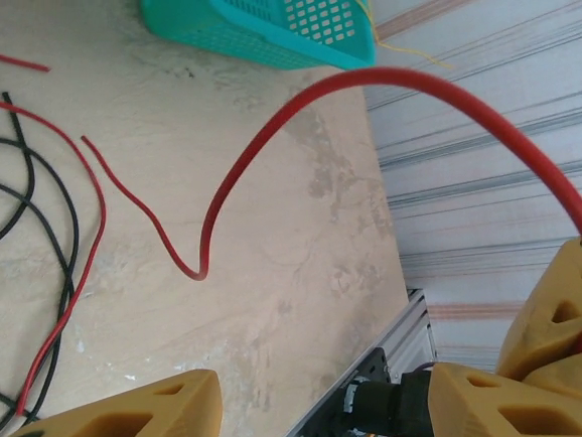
Depth-wise, along the approach, the teal basket located at (280, 34) lies in front of the fingers by 28.1 cm.
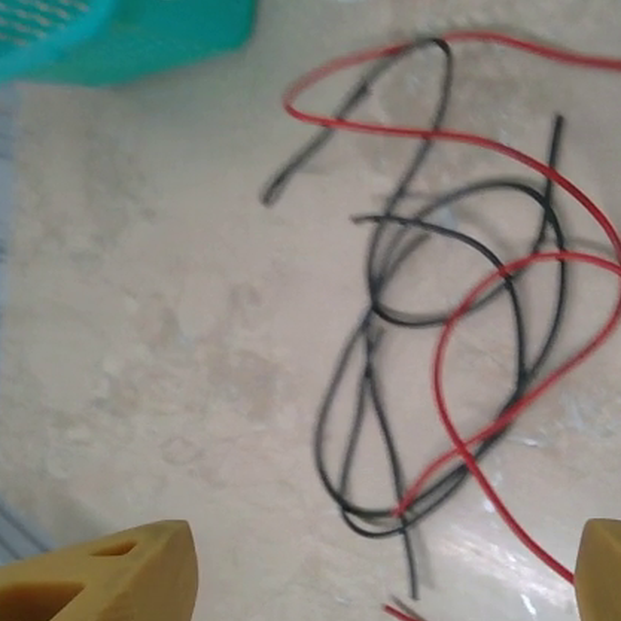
Depth-wise, along the approach, the teal basket located at (96, 30) lies in front of the fingers by 24.5 cm.
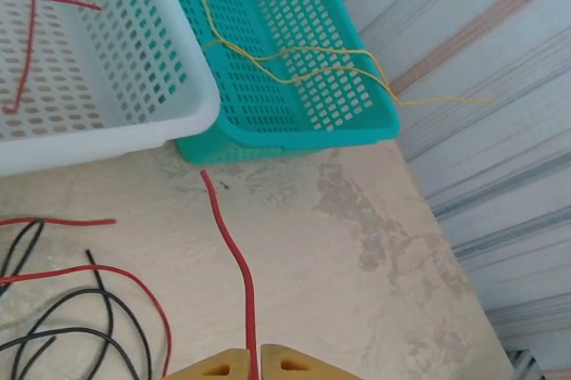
Depth-wise, along the approach, the white basket located at (122, 84) lies in front of the fingers by 30.5 cm.
